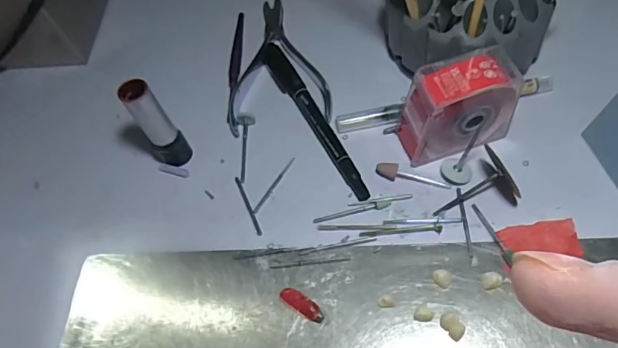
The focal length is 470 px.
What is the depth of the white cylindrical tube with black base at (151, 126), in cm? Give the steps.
Opposite edges: (126, 81), (182, 165)
Actual span across the line of sight ≈ 5.8 cm
Apparent span = √((182 - 126)² + (165 - 81)²) = 101 px
Depth = focal length · actual span / apparent span = 470 · 5.8 / 101 = 27.0 cm
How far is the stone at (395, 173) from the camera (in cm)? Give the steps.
Opposite edges: (377, 163), (448, 189)
Actual span across the line of sight ≈ 4.5 cm
Apparent span = √((448 - 377)² + (189 - 163)²) = 76 px
Depth = focal length · actual span / apparent span = 470 · 4.5 / 76 = 27.8 cm
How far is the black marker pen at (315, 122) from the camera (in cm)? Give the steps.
Opposite edges: (265, 46), (367, 199)
Actual span across the line of sight ≈ 11.9 cm
Apparent span = √((367 - 265)² + (199 - 46)²) = 184 px
Depth = focal length · actual span / apparent span = 470 · 11.9 / 184 = 30.4 cm
